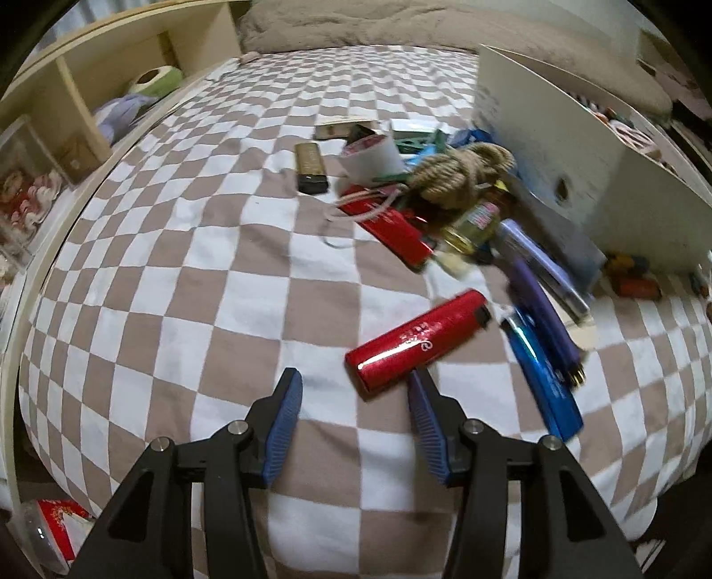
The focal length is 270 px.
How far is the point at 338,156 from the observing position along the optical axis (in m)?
0.228

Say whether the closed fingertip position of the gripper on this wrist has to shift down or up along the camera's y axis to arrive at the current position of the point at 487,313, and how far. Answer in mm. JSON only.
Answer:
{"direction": "up", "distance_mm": 30}

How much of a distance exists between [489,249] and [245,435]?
170 mm

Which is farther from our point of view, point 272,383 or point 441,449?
point 272,383

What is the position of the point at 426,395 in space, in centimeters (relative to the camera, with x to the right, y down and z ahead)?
(2.7, 3.4, 9.6)

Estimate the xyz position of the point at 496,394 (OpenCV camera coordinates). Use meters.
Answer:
(0.071, 0.044, 0.116)

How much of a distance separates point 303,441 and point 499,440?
3.12 inches

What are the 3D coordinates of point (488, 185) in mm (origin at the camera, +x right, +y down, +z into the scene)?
(95, -84, 162)

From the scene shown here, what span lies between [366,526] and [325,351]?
84 millimetres

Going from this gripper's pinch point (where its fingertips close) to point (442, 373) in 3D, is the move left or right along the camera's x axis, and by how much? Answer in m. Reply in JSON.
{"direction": "right", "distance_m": 0.043}

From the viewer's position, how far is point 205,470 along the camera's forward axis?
62 millimetres

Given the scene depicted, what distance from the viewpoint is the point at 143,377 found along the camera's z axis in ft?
0.394

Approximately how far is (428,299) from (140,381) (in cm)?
17.5

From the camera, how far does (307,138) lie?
249 millimetres

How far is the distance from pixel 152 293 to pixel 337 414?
0.146 metres

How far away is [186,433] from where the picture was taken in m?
0.106

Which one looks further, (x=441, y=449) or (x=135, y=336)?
(x=135, y=336)

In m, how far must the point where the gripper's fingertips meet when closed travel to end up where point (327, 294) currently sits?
0.046

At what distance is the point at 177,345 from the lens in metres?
0.130

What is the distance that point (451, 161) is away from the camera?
0.488 ft

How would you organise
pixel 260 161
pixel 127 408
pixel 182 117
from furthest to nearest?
pixel 182 117, pixel 260 161, pixel 127 408

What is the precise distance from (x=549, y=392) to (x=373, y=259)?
12.5 cm

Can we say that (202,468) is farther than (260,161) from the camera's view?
No

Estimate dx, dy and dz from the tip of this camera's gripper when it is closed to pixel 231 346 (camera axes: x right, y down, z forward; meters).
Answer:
(-0.063, -0.013, 0.001)

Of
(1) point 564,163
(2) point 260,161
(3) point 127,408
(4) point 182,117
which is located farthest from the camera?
(4) point 182,117

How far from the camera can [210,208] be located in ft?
0.616

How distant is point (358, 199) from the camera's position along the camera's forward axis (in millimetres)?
178
